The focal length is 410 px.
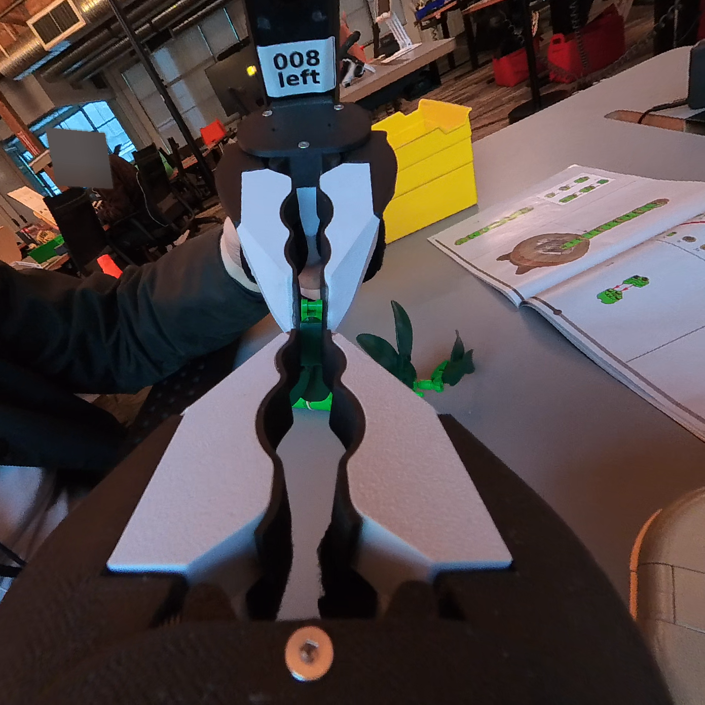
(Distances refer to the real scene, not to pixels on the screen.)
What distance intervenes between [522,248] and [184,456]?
0.379 meters

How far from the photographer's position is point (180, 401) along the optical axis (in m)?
0.373

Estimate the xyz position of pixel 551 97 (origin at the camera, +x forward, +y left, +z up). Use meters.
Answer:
(2.998, -1.315, 1.719)

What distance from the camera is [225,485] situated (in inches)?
2.93

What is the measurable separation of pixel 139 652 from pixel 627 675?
2.40 inches

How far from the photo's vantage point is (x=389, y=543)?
6.7 cm

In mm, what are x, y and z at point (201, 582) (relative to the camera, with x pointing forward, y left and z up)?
(60, 24, -36)

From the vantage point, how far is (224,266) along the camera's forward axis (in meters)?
0.336

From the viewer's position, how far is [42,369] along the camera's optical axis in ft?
1.257

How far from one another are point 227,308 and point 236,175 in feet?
0.606

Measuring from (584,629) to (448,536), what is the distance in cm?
2.1

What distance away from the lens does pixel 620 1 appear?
10.509ft

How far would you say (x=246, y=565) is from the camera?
6.7 cm

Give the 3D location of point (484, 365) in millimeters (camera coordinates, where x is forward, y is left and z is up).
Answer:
(294, -89, -10)

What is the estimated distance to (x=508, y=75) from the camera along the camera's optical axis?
397.8 cm

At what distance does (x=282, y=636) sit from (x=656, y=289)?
0.308 meters

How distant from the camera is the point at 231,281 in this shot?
13.72 inches
